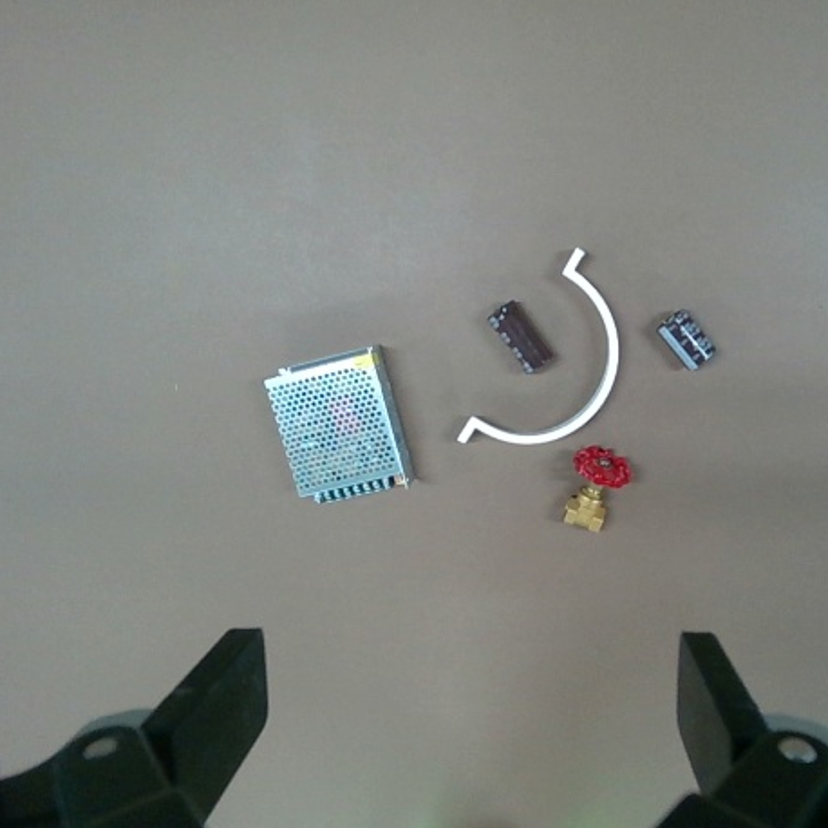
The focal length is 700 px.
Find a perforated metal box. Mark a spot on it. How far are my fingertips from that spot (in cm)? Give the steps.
Where the fingertips would meet: pixel (471, 670), depth ≈ 16.4 cm
Perforated metal box: pixel (335, 407), depth ≈ 61.5 cm
Ahead = object depth - fingertip depth = 61.5 - 16.4 = 45.1 cm
Right of the fingertips ≈ -14.8 cm
Down from the fingertips ≈ -6.0 cm
Total distance = √(ahead² + right² + down²) = √(45.1² + (-14.8)² + (-6.0)²) = 47.8 cm
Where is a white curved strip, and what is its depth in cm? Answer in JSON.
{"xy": [572, 275], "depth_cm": 59.8}
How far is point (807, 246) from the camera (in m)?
0.607
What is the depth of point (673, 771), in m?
0.692
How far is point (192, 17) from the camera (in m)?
0.603
